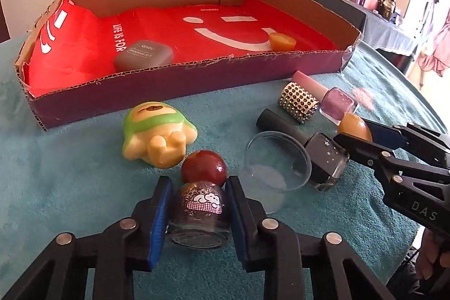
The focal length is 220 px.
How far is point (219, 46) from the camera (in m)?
0.246
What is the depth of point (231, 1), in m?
0.378
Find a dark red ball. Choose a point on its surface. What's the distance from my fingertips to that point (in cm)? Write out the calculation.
Where the fingertips would meet: at (196, 184), depth ~ 13.1 cm
Dark red ball: at (202, 166), depth ~ 11.5 cm
Ahead = object depth - fingertip depth = 11.5 - 13.1 = -1.6 cm
Right of the fingertips ~ 0.3 cm
Down from the fingertips ~ -1.4 cm
Distance = sqrt(ahead**2 + right**2 + down**2) = sqrt((-1.6)**2 + 0.3**2 + (-1.4)**2) = 2.1 cm
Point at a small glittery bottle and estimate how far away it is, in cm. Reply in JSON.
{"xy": [335, 102], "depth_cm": 17.8}
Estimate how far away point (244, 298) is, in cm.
8.4
